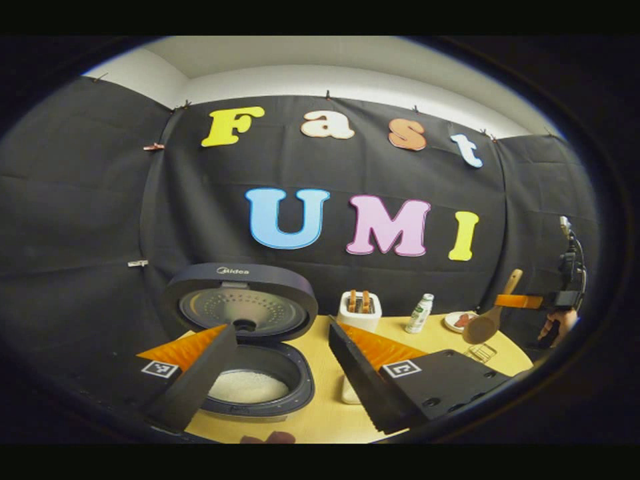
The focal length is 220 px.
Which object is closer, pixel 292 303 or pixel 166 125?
pixel 292 303

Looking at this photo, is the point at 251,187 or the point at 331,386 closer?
the point at 331,386

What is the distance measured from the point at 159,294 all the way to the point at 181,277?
89.9 cm

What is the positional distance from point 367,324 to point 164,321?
1022 millimetres

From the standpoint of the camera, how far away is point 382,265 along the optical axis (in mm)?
847

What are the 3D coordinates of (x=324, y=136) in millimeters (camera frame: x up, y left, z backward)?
(495, -35, -803)

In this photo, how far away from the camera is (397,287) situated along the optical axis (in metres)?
0.850

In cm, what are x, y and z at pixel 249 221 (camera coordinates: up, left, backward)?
(8.9, 28.5, -82.7)

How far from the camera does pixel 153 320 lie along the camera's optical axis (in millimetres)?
799

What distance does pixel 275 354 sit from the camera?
363 mm

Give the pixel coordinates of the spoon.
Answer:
[489,320]

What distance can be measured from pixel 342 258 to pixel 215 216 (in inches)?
22.36

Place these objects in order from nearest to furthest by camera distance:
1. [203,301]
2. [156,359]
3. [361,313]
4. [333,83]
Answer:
1. [156,359]
2. [203,301]
3. [361,313]
4. [333,83]

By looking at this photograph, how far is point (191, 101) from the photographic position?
0.719 m

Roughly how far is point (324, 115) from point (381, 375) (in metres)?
0.987

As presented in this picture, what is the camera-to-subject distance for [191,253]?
0.818 m

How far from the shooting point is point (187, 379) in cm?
5.6

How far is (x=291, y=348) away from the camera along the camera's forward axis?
0.387 metres
